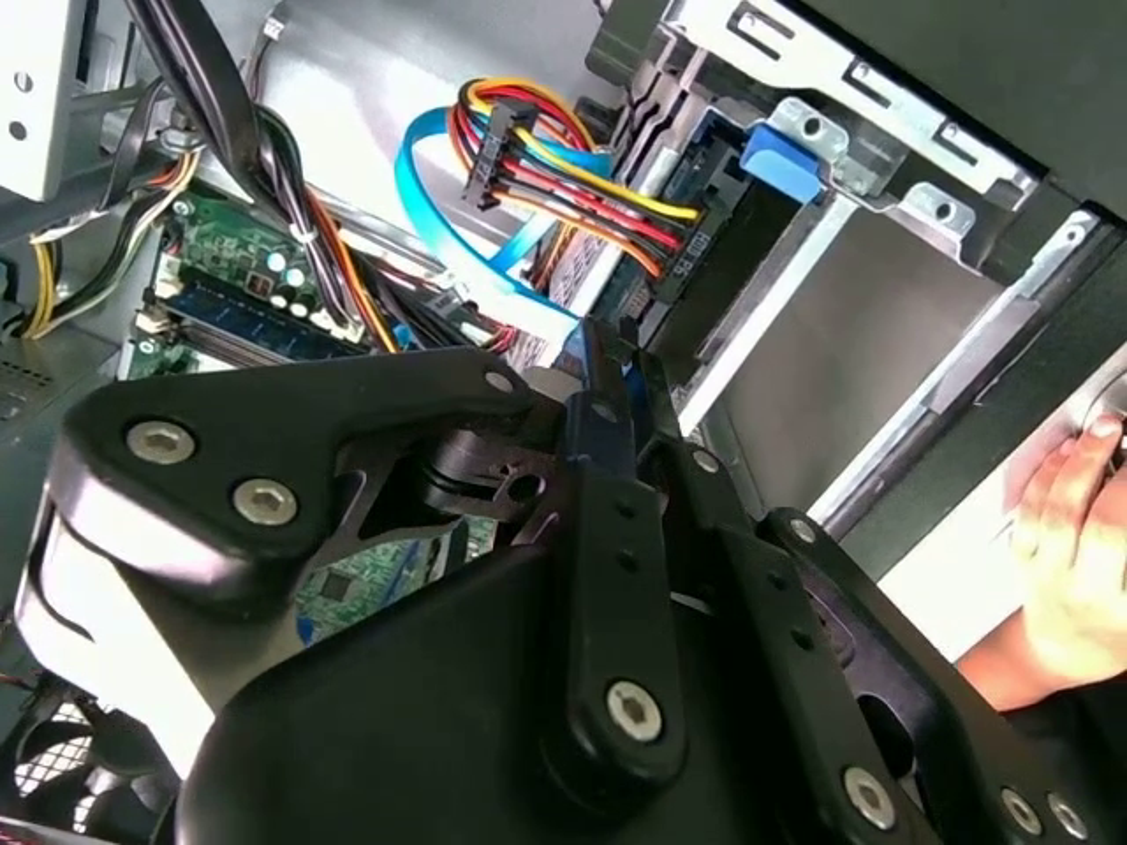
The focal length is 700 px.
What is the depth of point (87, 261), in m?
0.308
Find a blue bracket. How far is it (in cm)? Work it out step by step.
Position in the image: (772, 157)
Edges: (748, 144), (820, 185)
Apparent span = sqrt((820 - 748)^2 + (185 - 144)^2) = 83 px
Actual span: about 1.8 cm
Distance = focal length * actual span / apparent span = 700 * 1.8 / 83 = 15.2 cm
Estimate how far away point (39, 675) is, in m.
0.328
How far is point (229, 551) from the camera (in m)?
0.064
